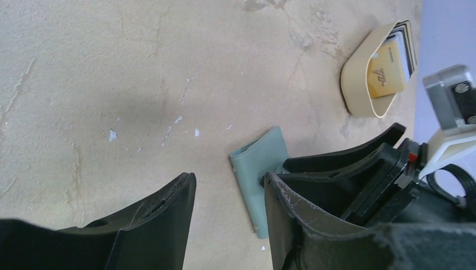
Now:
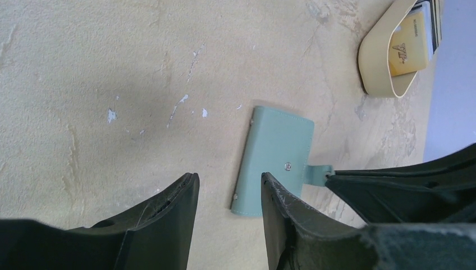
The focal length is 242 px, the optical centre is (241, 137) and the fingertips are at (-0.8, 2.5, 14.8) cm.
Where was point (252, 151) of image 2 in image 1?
[241, 168]
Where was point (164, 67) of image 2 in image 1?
[161, 92]
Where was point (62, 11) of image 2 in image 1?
[74, 46]
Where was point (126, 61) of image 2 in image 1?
[126, 87]
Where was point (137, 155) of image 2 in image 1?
[134, 171]
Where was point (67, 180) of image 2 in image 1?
[70, 193]
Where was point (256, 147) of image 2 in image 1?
[244, 164]
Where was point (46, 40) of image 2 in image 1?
[59, 70]
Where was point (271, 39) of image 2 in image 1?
[258, 65]
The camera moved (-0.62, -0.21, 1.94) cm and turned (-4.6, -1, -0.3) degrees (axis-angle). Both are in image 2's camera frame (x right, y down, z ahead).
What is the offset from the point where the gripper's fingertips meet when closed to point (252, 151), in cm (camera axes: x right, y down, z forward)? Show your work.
Match in image 1: (241, 168)
Lens distortion: small
Without the rotation = (241, 168) rotated by (4.6, 1, 0.3) degrees = (245, 148)
Parallax in x = 245 - 252 = -7 px, too small to triangulate
Depth ≈ 23.1 cm
Right of the camera = (x - centre x) · depth / focal length = (252 - 241) · 23.1 / 242 = 1.1 cm
Down from the camera = (y - centre y) · depth / focal length = (151 - 137) · 23.1 / 242 = 1.3 cm
From the fingertips = (right, down, depth) - fingertips = (1.1, 1.3, 23.1) - (-0.8, 2.5, 14.8) = (1.9, -1.2, 8.3) cm
Would the fingertips close on that exact spot? no
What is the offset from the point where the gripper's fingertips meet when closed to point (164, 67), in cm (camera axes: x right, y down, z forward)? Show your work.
Match in image 1: (161, 92)
Lens distortion: small
Without the rotation = (161, 92) rotated by (4.6, 1, 0.3) degrees = (165, 71)
Parallax in y = 71 - 67 = 4 px, too small to triangulate
Depth ≈ 17.8 cm
Right of the camera = (x - centre x) · depth / focal length = (164 - 241) · 17.8 / 242 = -5.7 cm
Down from the camera = (y - centre y) · depth / focal length = (67 - 137) · 17.8 / 242 = -5.1 cm
From the fingertips = (right, down, depth) - fingertips = (-5.7, -5.1, 17.8) - (-0.8, 2.5, 14.8) = (-4.9, -7.6, 3.0) cm
Would the fingertips close on that exact spot? no
